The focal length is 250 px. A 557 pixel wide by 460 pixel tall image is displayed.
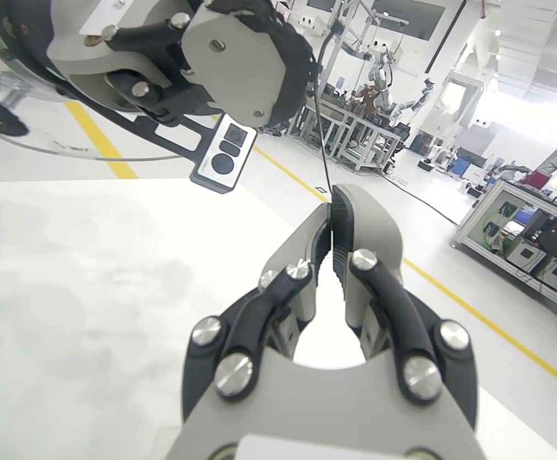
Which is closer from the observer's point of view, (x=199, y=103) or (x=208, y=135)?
(x=199, y=103)

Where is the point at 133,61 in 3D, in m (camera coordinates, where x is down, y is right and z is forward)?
(-0.077, -0.064, 0.119)

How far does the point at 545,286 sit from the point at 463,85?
15.867 feet

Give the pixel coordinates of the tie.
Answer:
[324,153]

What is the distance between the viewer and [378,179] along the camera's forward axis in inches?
150.60

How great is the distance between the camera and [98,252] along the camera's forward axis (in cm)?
34.1

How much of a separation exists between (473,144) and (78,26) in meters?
6.795

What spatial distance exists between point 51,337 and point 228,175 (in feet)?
0.643

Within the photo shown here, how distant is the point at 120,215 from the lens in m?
0.400

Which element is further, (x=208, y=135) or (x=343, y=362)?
(x=343, y=362)

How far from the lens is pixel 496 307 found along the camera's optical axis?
1.810m

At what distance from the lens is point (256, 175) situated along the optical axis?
2422mm

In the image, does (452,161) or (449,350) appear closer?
(449,350)

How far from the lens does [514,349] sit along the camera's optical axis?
1.461 metres

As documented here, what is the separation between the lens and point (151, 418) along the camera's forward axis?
0.769 ft

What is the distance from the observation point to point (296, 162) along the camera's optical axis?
313.5 cm

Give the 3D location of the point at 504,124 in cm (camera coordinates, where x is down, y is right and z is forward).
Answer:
(-231.8, 500.5, 432.7)

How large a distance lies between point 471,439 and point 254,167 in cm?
264.2
